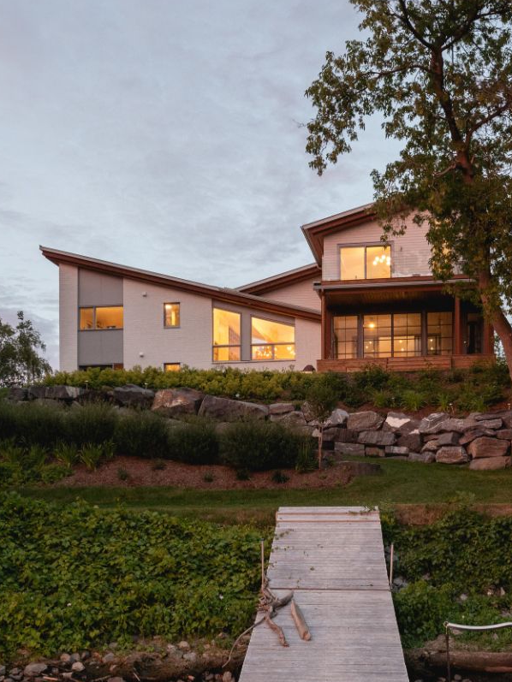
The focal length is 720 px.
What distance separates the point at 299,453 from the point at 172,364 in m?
14.3

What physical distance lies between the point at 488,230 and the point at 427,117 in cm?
402

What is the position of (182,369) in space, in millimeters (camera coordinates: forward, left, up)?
(26486, 2655, -1055)

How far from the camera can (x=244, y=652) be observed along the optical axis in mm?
9778

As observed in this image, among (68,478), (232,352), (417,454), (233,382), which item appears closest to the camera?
(68,478)

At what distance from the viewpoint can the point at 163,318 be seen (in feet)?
102

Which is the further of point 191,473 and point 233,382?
point 233,382

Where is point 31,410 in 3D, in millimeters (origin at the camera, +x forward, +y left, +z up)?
(18165, 5546, -1739)

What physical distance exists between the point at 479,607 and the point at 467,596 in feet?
1.12

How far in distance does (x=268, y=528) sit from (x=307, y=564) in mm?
1593

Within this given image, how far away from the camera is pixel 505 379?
21956 mm

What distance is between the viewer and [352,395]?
22.5m

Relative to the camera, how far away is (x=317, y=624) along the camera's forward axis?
916cm

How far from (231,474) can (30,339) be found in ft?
156

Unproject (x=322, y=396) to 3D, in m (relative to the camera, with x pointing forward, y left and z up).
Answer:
(17.69, -1.65, -1.39)

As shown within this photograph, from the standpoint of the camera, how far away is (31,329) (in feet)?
203

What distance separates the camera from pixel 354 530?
12138 millimetres

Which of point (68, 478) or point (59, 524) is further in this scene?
point (68, 478)

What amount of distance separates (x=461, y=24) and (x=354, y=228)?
1021 centimetres

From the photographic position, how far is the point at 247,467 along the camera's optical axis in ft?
54.7

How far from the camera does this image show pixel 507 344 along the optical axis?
21.0 meters

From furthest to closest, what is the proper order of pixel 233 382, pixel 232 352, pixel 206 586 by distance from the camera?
pixel 232 352 → pixel 233 382 → pixel 206 586

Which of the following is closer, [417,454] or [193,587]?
[193,587]
